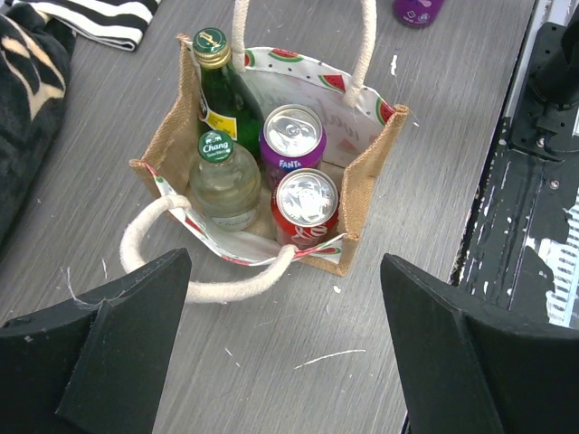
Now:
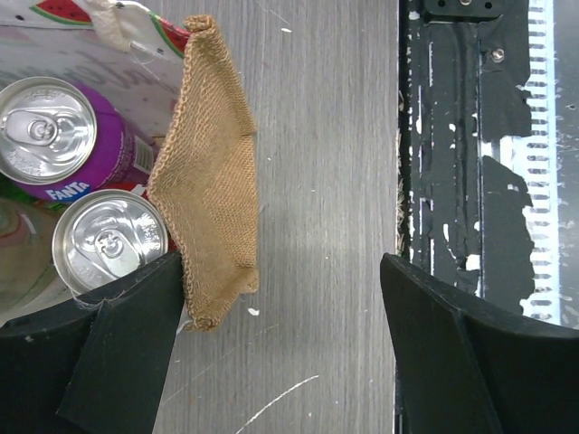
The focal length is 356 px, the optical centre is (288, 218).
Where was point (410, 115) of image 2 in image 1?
[482, 202]
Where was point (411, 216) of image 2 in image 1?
[463, 267]
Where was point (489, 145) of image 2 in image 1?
[533, 240]
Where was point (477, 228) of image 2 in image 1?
[509, 293]
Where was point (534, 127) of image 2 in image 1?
[569, 239]
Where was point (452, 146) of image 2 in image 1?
[506, 232]
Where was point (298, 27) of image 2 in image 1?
[424, 125]
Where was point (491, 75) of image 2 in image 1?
[546, 196]
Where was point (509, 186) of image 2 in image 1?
[540, 273]
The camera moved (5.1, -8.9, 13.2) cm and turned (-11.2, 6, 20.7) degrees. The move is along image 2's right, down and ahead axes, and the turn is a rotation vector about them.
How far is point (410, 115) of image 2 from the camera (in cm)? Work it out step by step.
Same point in image 1: (482, 202)
Lens distortion: small
Corrected for the turn = (482, 202) rotated by (11.2, -6, -20.7) degrees = (414, 73)
Disparity in y = 73 - 115 = -42 px
Pixels from centre = 73 - 218 = -145 px
Depth = (focal length · move down - pixels from centre · move ahead) / disparity = (356 · (-8.9) - (-145) · 13.2) / (-42) = (-3168.4 - (-1914)) / (-42) = -1254.4 / (-42) = 29.9 cm
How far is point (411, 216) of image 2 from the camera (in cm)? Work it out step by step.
Same point in image 1: (463, 267)
Lens distortion: small
Corrected for the turn = (463, 267) rotated by (11.2, -6, -20.7) degrees = (414, 142)
Disparity in y = 142 - 216 = -74 px
Pixels from centre = 142 - 218 = -76 px
Depth = (focal length · move down - pixels from centre · move ahead) / disparity = (356 · (-8.9) - (-76) · 13.2) / (-74) = (-3168.4 - (-1003.2)) / (-74) = -2165.2 / (-74) = 29.3 cm
